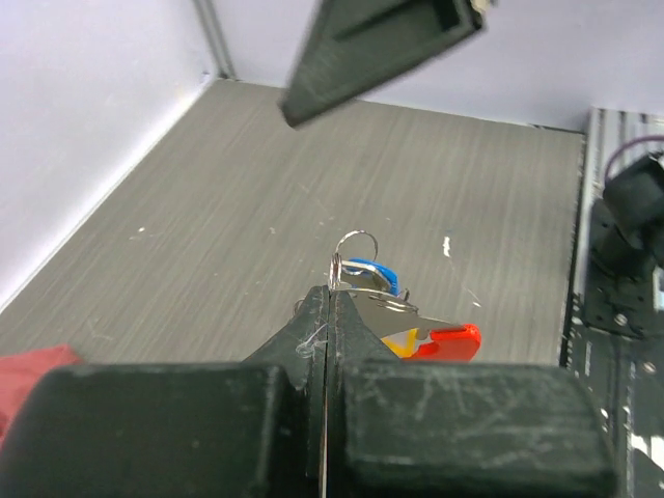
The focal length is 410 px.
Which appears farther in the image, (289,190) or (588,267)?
(289,190)

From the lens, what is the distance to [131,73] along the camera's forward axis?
68.8 cm

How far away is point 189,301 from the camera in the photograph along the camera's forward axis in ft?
1.77

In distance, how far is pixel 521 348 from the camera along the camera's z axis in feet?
1.49

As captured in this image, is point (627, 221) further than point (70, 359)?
No

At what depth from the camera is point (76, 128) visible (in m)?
0.62

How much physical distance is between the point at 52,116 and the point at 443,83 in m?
0.63

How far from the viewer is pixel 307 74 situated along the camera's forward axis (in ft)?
0.56

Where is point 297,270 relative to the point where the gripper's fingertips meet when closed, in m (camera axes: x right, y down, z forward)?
(-0.045, 0.009, 0.399)

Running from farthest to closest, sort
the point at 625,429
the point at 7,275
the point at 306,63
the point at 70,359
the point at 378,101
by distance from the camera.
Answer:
the point at 378,101, the point at 7,275, the point at 70,359, the point at 625,429, the point at 306,63

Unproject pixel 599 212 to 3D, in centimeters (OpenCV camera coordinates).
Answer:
(35.5, -5.1, 53.4)

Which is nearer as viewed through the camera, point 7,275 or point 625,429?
point 625,429

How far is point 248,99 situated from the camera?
31.34 inches

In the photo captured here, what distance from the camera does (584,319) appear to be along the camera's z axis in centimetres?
45.9

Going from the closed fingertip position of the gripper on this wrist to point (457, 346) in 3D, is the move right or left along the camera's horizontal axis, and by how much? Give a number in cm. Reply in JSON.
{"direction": "right", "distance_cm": 5.8}

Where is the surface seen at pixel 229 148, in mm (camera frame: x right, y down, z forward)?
(-180, -179, 715)

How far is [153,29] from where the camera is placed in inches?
27.84

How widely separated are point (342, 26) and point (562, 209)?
1.654 feet

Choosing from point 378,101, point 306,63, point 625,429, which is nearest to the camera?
point 306,63

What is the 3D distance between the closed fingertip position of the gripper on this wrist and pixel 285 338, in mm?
55

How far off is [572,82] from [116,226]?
760mm

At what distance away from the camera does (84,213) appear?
25.94 inches

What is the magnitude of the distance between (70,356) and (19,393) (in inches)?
2.44

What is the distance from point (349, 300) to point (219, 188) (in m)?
0.57

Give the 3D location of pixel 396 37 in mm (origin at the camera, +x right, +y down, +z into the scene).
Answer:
(27, -89, 169)

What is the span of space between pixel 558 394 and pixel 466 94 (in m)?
0.78

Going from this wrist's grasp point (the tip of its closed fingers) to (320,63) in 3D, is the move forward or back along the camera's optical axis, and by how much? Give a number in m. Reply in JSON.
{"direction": "forward", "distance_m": 0.020}
